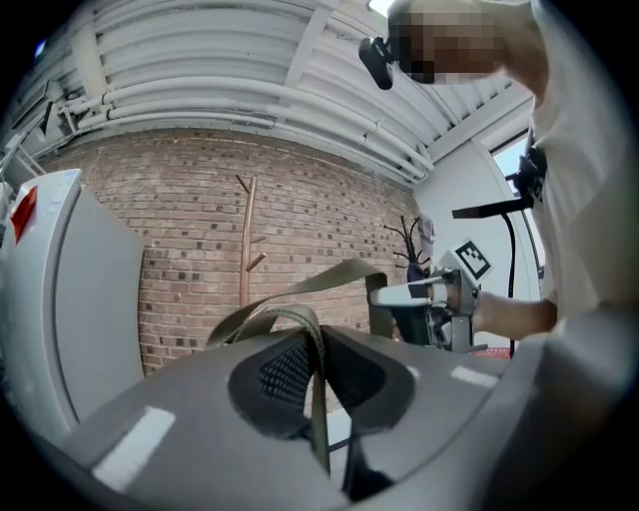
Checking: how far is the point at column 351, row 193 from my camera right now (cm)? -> About 133.1 cm.
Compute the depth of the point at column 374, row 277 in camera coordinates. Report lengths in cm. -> About 20.1 cm.
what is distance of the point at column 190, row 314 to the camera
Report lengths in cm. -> About 61.1 cm.
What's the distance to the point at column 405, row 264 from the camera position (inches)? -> About 54.2 in.
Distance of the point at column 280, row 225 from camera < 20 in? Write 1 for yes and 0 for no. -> 0
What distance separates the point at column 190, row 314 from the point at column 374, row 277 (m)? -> About 0.894 m.
